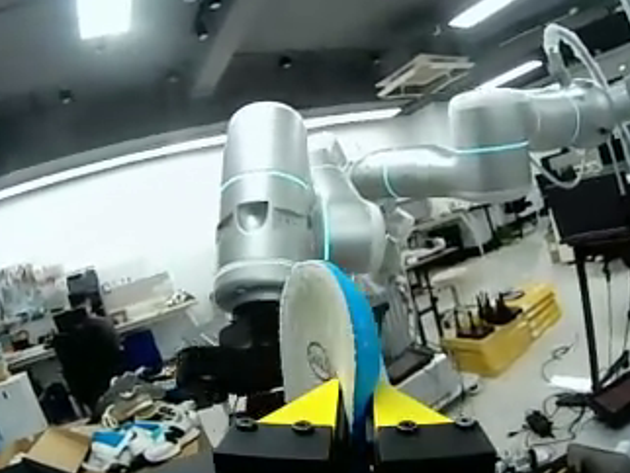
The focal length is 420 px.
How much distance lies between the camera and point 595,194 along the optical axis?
1248 mm

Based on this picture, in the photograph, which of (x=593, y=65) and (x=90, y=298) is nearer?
(x=593, y=65)

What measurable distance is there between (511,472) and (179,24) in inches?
164.86

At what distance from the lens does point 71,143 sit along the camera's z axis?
4018 millimetres

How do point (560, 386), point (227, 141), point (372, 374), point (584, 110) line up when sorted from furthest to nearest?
1. point (560, 386)
2. point (584, 110)
3. point (227, 141)
4. point (372, 374)

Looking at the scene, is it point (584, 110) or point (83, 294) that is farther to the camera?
point (83, 294)

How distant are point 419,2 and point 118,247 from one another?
451.4 cm

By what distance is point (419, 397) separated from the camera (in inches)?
72.18

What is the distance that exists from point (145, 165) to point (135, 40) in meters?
1.64

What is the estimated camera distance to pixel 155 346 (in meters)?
4.23

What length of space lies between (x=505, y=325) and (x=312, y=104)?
392.2cm

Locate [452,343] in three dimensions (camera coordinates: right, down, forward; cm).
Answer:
(80.2, 63.3, 228.2)

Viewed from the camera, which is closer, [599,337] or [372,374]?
[372,374]

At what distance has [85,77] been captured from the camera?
3.66m

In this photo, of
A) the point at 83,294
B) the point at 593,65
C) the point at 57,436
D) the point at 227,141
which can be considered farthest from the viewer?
the point at 83,294

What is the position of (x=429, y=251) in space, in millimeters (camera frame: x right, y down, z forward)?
(722, 93, 2551)

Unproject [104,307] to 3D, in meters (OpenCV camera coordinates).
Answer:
(-2.329, 0.777, 4.095)

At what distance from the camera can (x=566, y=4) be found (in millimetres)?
3707

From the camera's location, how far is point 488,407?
1817 millimetres

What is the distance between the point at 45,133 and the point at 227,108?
223.9cm

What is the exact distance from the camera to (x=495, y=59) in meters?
4.80

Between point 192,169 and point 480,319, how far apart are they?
3.79 m

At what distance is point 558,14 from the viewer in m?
3.83
